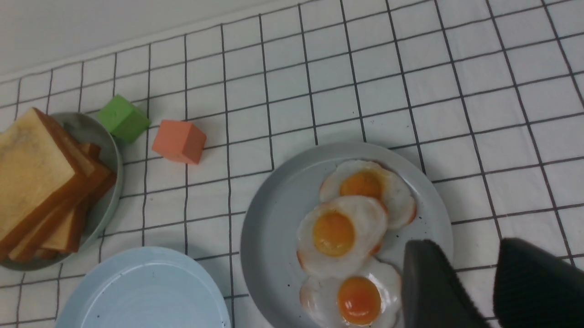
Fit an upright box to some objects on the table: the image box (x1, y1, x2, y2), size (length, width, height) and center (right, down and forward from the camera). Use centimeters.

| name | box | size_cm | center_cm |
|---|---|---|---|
| orange block | [152, 120, 207, 164] | [4.0, 3.9, 3.5] | [-11.5, -2.0, 44.0] |
| green block | [97, 95, 151, 144] | [3.8, 3.5, 3.5] | [-18.6, -5.0, 47.3] |

